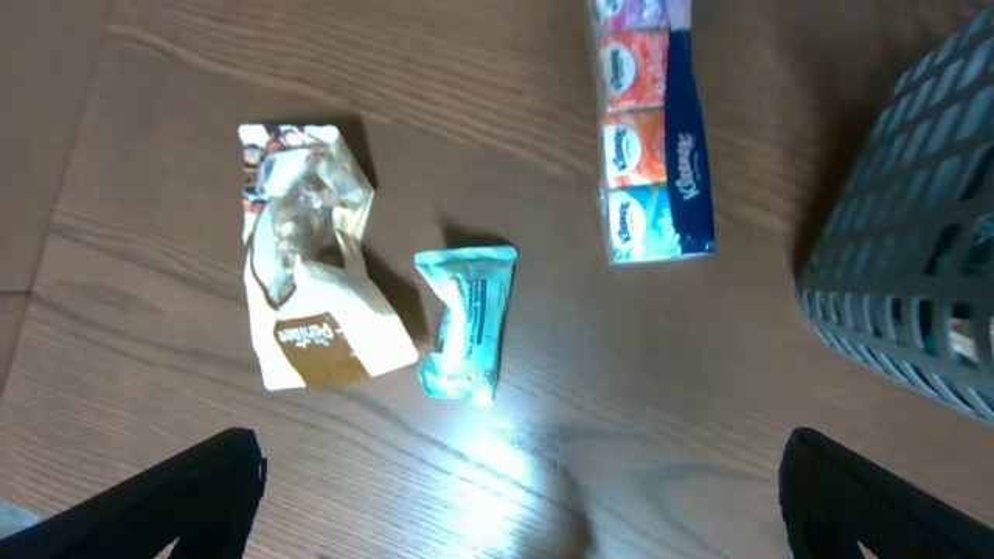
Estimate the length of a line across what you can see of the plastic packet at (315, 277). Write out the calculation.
Actual size ≈ 22.8 cm
Edges: (275, 126), (344, 384)
Apparent size = √((344 - 275)² + (384 - 126)²) = 267 px
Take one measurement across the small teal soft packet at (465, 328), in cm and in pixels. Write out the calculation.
Actual size ≈ 11.7 cm
Edges: (465, 249), (465, 398)
Apparent size = 398 - 249 = 149 px
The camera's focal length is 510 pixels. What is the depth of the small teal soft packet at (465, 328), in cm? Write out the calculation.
Depth = focal length · actual size / apparent size = 510 · 11.7 / 149 = 40.0 cm
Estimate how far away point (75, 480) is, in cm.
47.5
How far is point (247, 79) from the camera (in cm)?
45.1
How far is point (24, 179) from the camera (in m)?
0.48
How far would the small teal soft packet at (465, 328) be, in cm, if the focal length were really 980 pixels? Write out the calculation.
Depth = focal length · actual size / apparent size = 980 · 11.7 / 149 = 77.0 cm
